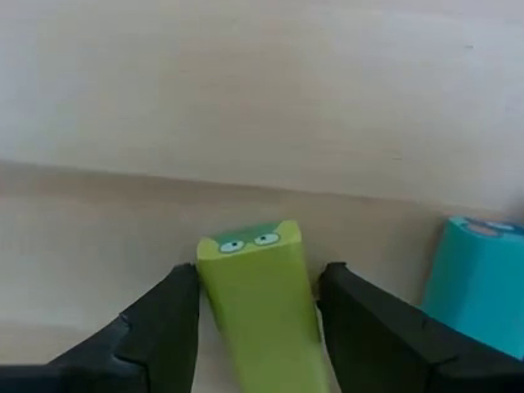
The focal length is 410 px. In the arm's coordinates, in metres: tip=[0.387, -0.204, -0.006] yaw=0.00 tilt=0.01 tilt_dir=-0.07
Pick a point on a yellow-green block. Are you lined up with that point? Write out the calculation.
Yellow-green block: pixel (251, 268)
Going straight down, the gripper lands at: (261, 281)
Gap right in the image ~ -0.003 m
Gap up in the image ~ 0.010 m
Image right, in the arm's axes = (cos(yaw), sin(yaw)) = (cos(0.00), sin(0.00)) = (1.000, 0.000)
Image up, in the arm's axes = (-sin(yaw), cos(yaw)) = (0.000, 1.000)
Move = gap right * image right + gap up * image up = -0.003 * (1.000, 0.000) + 0.010 * (0.000, 1.000) = (-0.003, 0.010) m
New position = tip + move = (0.387, -0.204) + (-0.003, 0.010) = (0.384, -0.194) m
Distance to move = sqrt((-0.003)**2 + 0.010**2) = 0.010 m
Lined up (within 0.02 m)? 0.010 < 0.02, so yes
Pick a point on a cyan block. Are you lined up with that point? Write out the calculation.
Cyan block: pixel (500, 260)
Going straight down, the gripper lands at: (261, 281)
Gap right in the image ~ 0.053 m
Gap up in the image ~ 0.013 m
Image right, in the arm's axes = (cos(yaw), sin(yaw)) = (cos(0.00), sin(0.00)) = (1.000, 0.000)
Image up, in the arm's axes = (-sin(yaw), cos(yaw)) = (0.000, 1.000)
Move = gap right * image right + gap up * image up = 0.053 * (1.000, 0.000) + 0.013 * (0.000, 1.000) = (0.053, 0.013) m
New position = tip + move = (0.387, -0.204) + (0.053, 0.013) = (0.440, -0.191) m
Distance to move = sqrt(0.053**2 + 0.013**2) = 0.055 m
Lined up (within 0.02 m)? 0.055 >= 0.02, so no
